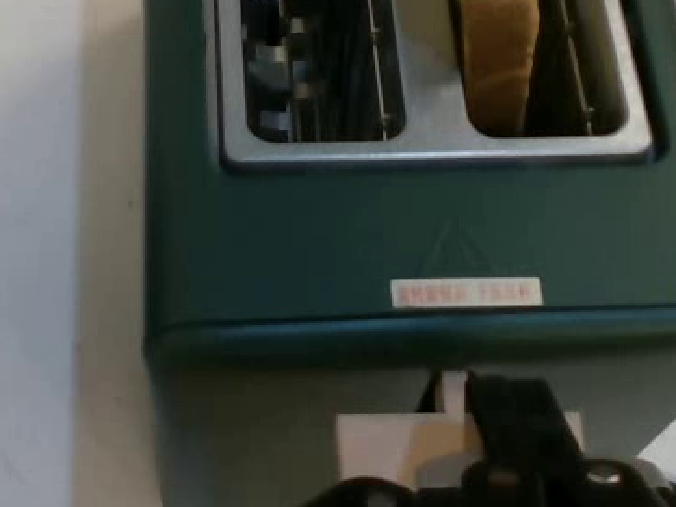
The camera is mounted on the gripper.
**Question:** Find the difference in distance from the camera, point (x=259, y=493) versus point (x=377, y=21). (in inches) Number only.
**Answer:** 1.6

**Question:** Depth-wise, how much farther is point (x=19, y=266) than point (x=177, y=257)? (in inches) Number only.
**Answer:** 6.7

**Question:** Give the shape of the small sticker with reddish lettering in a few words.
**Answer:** A thin, wide rectangle

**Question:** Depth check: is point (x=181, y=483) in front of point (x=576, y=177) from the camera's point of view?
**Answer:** No.

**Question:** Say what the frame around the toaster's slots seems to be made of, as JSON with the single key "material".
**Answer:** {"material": "metal"}

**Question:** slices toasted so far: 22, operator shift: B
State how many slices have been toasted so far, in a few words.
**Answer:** 22 slices

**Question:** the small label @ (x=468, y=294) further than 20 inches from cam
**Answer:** No.

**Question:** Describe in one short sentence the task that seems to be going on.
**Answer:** The gripper seems to be working at the front of a toaster, perhaps to push its lever down and toast bread.

